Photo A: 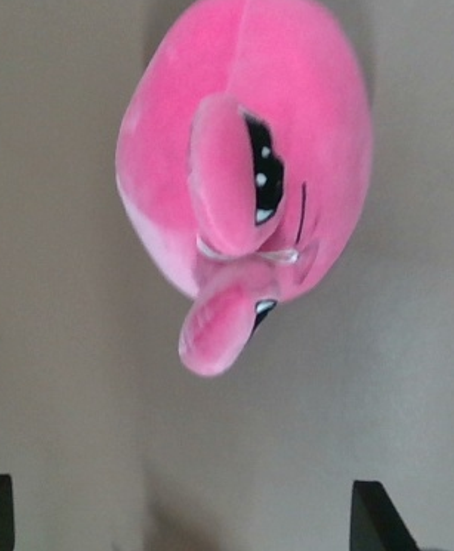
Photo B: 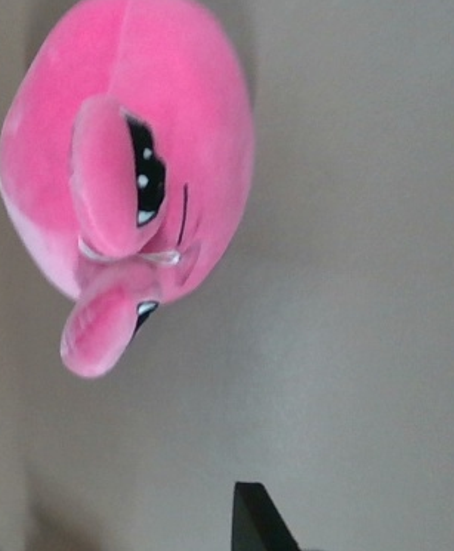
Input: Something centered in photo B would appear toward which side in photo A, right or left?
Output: Right
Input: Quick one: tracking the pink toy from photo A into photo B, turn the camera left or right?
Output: Left
